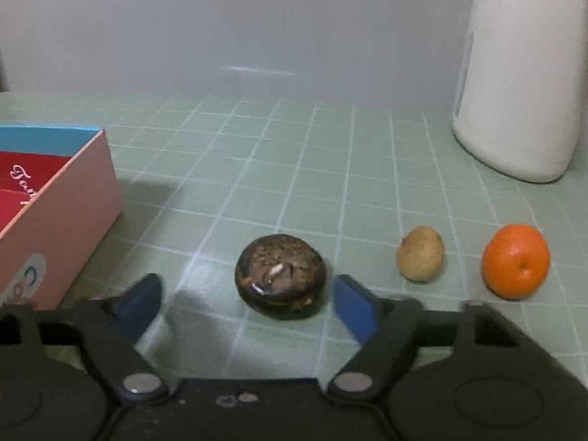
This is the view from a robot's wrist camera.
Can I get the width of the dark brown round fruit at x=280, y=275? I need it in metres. Approx. 0.039 m
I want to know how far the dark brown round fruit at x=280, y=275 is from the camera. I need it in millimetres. Approx. 142 mm
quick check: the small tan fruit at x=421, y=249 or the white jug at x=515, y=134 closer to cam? The small tan fruit
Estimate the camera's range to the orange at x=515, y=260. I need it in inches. Approx. 5.2 in
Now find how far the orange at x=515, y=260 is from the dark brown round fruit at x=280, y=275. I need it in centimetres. Approx. 11.2 cm
